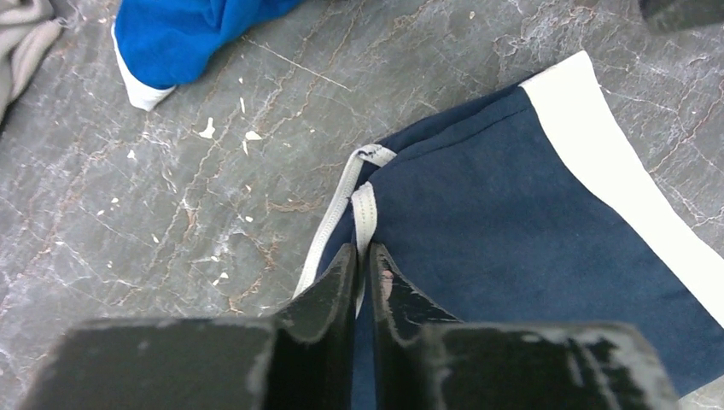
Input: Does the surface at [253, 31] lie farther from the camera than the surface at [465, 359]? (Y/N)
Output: Y.
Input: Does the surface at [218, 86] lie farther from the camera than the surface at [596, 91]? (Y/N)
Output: Y.
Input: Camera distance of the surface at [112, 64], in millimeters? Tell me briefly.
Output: 202 mm.
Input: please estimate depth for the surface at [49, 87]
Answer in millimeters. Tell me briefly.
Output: Estimated at 207 mm.
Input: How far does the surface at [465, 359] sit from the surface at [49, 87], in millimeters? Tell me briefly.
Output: Approximately 269 mm.
